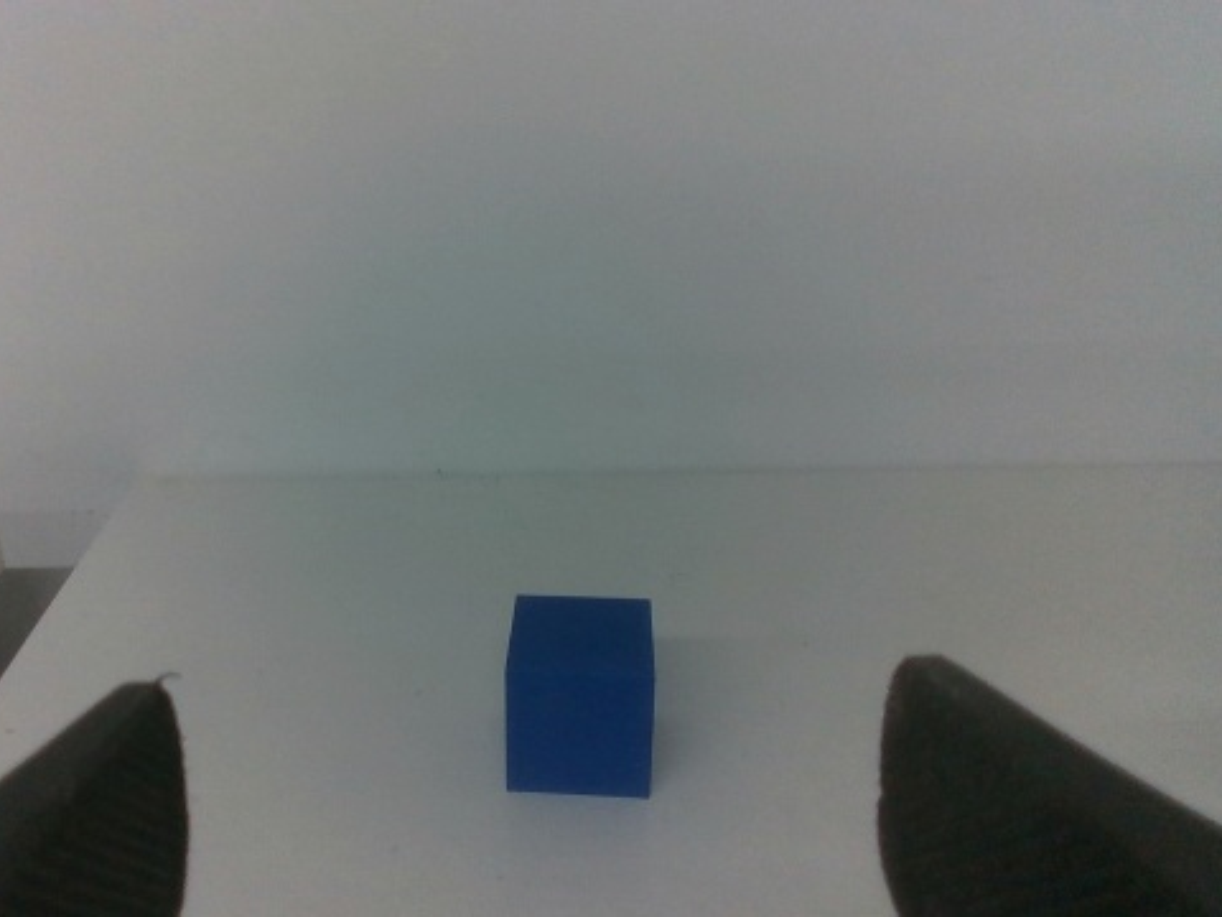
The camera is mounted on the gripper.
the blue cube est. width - 5 centimetres
